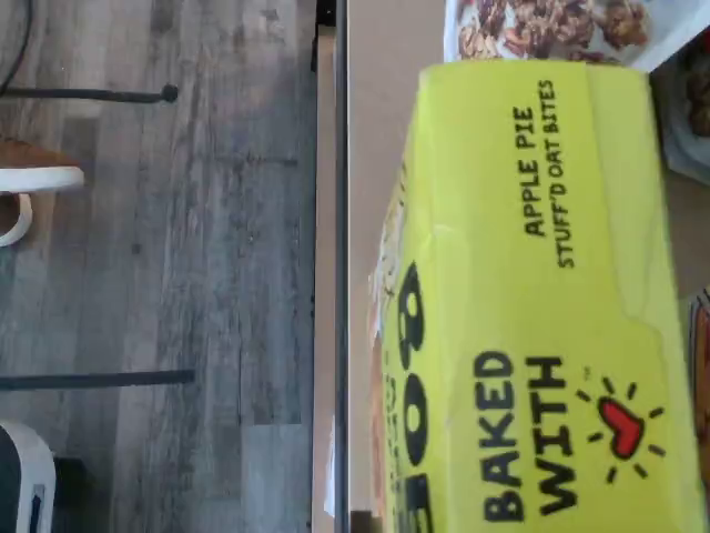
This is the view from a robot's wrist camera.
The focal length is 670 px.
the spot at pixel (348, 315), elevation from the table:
0 millimeters.
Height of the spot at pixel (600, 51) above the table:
89 millimeters.
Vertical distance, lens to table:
271 millimeters.
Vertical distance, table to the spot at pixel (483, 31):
51 millimeters.
